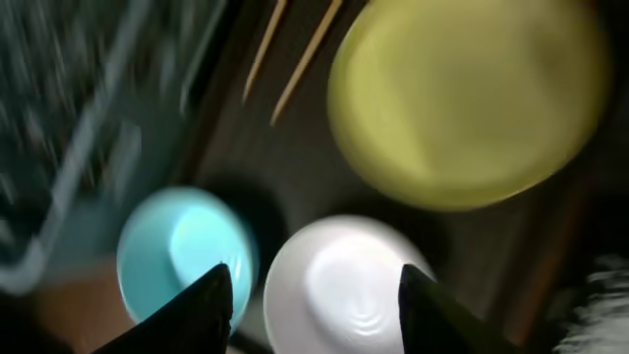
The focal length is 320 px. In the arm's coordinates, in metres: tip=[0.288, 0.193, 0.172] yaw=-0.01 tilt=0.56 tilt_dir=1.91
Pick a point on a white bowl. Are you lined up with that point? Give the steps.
White bowl: pixel (344, 285)
Where the gripper would land: (356, 236)
Offset right in the image ≈ -0.011 m
Offset up in the image ≈ -0.041 m
Image right, in the arm's axes = (cos(yaw), sin(yaw)) = (cos(-0.01), sin(-0.01)) = (1.000, -0.010)
Image up, in the arm's axes = (-sin(yaw), cos(yaw)) = (0.010, 1.000)
Move = offset right × image right + offset up × image up = -0.011 × (1.000, -0.010) + (-0.041) × (0.010, 1.000) = (-0.011, -0.041) m
New position = tip + move = (0.288, 0.193) + (-0.011, -0.041) = (0.277, 0.152) m
Length of the move = √((-0.011)² + (-0.041)²) = 0.042 m
Lined up (within 0.02 m)? 0.042 ≥ 0.02, so no
